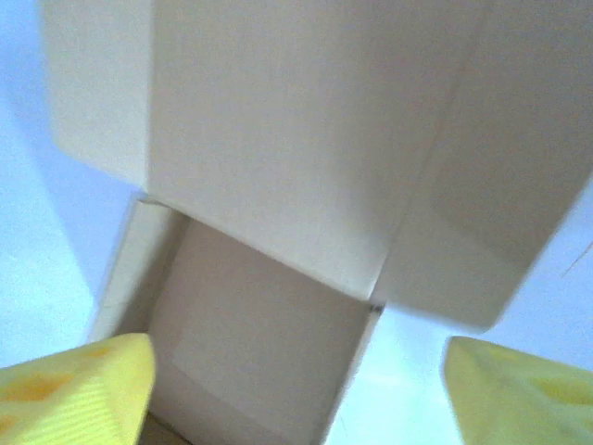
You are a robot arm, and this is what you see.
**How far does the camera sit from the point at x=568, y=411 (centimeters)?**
6 centimetres

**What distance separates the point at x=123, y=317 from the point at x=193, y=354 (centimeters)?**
6 centimetres

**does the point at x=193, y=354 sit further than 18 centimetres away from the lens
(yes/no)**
yes

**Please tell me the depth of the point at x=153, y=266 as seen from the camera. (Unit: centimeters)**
25 centimetres

